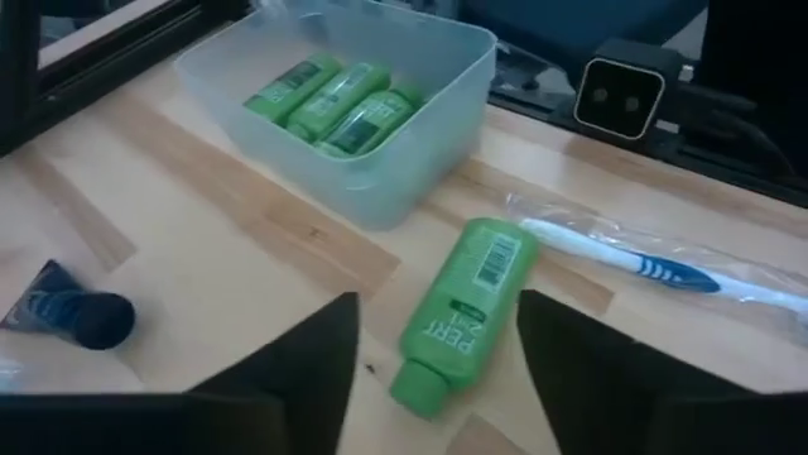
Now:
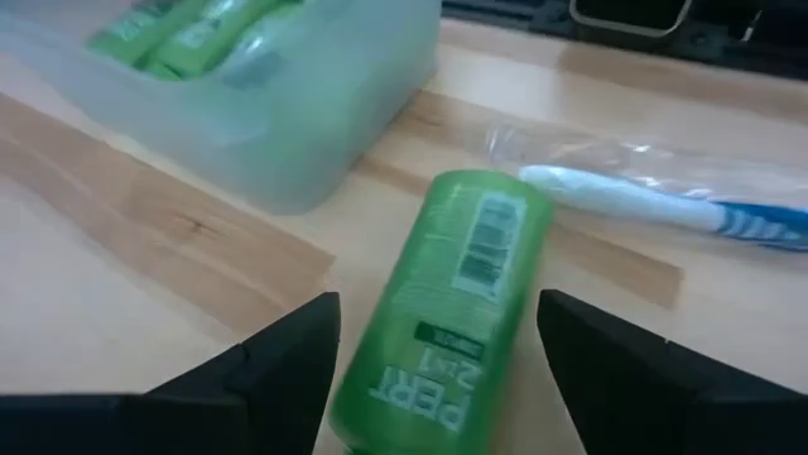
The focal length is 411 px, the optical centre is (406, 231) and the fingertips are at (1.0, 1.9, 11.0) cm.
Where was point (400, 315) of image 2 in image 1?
[442, 294]
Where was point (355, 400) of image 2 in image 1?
[414, 334]
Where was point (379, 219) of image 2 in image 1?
[432, 240]
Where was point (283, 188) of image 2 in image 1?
[375, 216]
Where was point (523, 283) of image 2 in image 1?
[512, 287]
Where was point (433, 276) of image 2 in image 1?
[462, 276]
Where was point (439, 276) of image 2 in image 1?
[466, 276]
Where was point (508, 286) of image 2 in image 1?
[503, 287]
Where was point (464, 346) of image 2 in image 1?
[476, 314]
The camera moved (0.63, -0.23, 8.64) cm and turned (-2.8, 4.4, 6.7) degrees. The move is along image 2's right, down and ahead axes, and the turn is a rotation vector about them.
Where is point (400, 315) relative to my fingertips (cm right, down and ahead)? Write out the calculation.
Same point in image 1: (442, 294)
Lens distortion: small
With the camera's turn undone = (442, 294) rotated by (2.8, -4.4, -6.7) degrees = (416, 271)
Disparity in y = 271 - 315 = -44 px
Pixels from centre = 271 - 231 = 40 px
Depth = (focal length * move down - pixels from centre * move ahead) / disparity = (411 * (-0.23) - 40 * 8.64) / (-44) = (-94.53 - 345.6) / (-44) = -440.13 / (-44) = 10.0 cm
Right of the camera = (x - centre x) * depth / focal length = (400 - 406) * 10.0 / 411 = -0.1 cm
Down from the camera = (y - centre y) * depth / focal length = (315 - 231) * 10.0 / 411 = 2.0 cm
From the fingertips = (right, down, depth) - fingertips = (-0.1, 2.0, 10.0) - (1.0, 1.9, 11.0) = (-1.1, 0.1, -1.0) cm
Between the fingers? yes
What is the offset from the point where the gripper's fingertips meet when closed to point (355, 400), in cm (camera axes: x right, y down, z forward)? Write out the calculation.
Same point in image 1: (414, 334)
Lens distortion: small
With the camera's turn undone = (414, 334) rotated by (2.8, -4.4, -6.7) degrees = (393, 313)
Disparity in y = 313 - 400 = -87 px
Pixels from centre = 313 - 231 = 82 px
Depth = (focal length * move down - pixels from centre * move ahead) / disparity = (411 * (-0.23) - 82 * 8.64) / (-87) = (-94.53 - 708.48) / (-87) = -803.01 / (-87) = 9.2 cm
Right of the camera = (x - centre x) * depth / focal length = (355 - 406) * 9.2 / 411 = -1.1 cm
Down from the camera = (y - centre y) * depth / focal length = (400 - 231) * 9.2 / 411 = 3.8 cm
From the fingertips = (right, down, depth) - fingertips = (-1.1, 3.8, 9.2) - (1.0, 1.9, 11.0) = (-2.1, 1.9, -1.8) cm
Between the fingers? maybe
